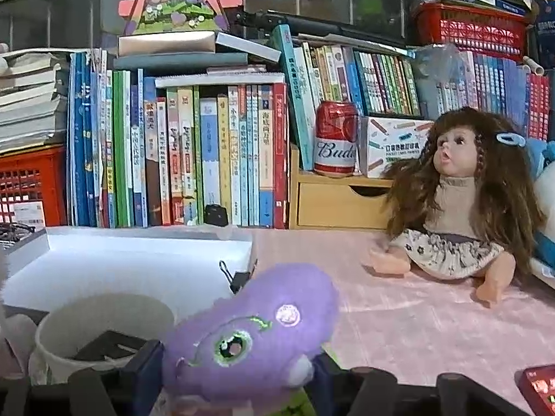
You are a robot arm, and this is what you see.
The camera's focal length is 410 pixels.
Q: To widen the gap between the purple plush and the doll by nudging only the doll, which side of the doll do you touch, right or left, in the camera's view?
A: Left.
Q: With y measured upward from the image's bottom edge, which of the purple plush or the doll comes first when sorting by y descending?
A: The doll.
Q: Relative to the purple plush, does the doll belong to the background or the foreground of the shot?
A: The background.
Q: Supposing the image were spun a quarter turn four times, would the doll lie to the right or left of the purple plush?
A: Right.
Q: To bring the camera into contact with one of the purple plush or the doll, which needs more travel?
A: The doll.
